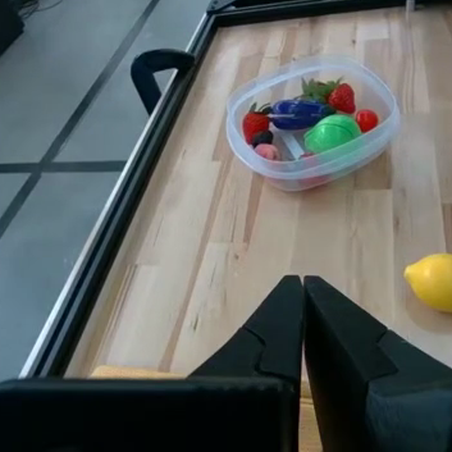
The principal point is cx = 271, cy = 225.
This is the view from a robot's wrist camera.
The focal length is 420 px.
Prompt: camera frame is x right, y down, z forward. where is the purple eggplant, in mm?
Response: (30, -126, 467)

